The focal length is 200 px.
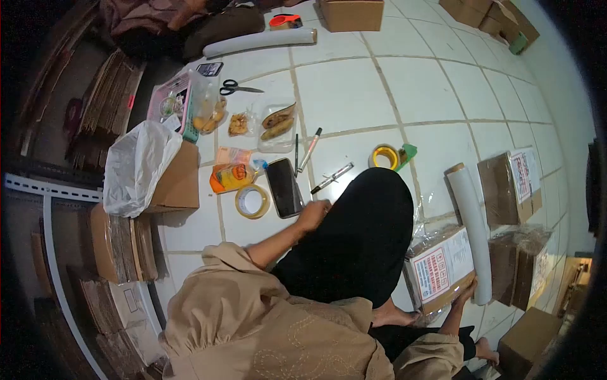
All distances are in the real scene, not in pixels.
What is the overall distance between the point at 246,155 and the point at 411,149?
495mm

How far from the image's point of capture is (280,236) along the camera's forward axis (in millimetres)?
410

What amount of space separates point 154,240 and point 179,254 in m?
0.172

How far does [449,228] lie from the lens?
44.3cm

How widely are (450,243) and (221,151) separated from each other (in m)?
0.760

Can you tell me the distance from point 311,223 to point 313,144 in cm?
25.1

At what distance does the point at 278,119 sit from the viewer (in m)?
0.562

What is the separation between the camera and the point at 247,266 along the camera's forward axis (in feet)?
1.035

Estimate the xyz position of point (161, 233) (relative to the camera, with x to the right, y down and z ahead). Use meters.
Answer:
(-0.569, 0.180, 0.610)

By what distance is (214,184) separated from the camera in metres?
0.575

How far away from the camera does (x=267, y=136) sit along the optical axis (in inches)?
22.78

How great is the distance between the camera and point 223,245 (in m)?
0.339

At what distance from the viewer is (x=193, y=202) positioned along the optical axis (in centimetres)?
56.4

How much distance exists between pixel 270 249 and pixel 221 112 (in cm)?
50.7

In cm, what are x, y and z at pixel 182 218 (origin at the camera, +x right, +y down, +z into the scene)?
(-45.1, 11.0, 61.2)

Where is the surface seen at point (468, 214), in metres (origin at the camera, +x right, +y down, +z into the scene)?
(0.492, 0.077, 0.427)

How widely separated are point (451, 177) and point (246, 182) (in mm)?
622

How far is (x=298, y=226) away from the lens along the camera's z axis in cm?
42.6
